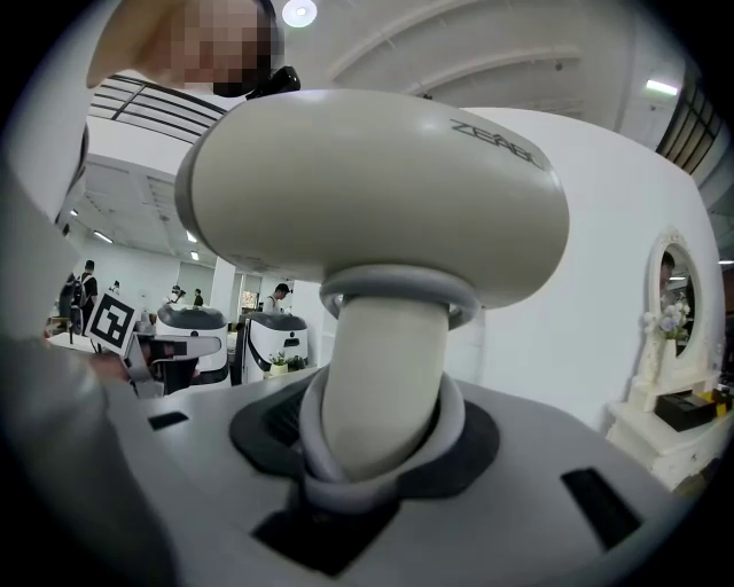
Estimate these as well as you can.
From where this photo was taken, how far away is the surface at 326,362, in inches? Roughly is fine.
45
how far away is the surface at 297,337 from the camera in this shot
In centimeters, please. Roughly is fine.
149
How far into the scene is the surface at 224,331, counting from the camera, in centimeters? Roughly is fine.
104
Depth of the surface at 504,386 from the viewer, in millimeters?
674
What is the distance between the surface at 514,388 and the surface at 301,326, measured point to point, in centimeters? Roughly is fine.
165
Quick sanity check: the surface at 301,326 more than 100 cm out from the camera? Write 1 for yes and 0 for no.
1
